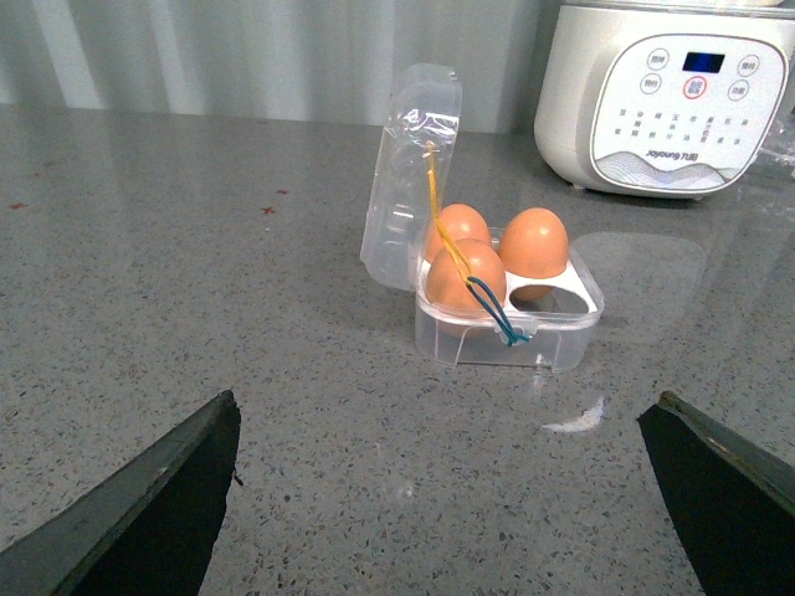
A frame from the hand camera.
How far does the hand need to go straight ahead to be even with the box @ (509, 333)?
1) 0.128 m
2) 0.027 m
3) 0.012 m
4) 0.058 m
1
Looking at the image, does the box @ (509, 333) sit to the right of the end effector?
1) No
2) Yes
2
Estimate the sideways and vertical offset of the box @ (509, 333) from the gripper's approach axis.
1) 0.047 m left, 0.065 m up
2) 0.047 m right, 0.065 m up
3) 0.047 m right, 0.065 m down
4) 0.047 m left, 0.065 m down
3
